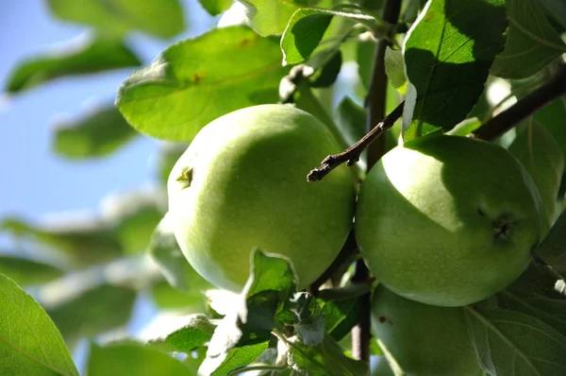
Give your best guess for how wide the green apple located at (260, 196) is. I need it in millimeters. Digits only.
69
Could you tell me the width of the green leaf located at (201, 83) in millimeters? Digits only.
37
Which has the lower depth value, the green apple located at (260, 196) or the green leaf located at (201, 83)?
green apple
Straight-line distance, the green leaf located at (201, 83) to the green apple located at (260, 196) in millimeters? Digits only.
109
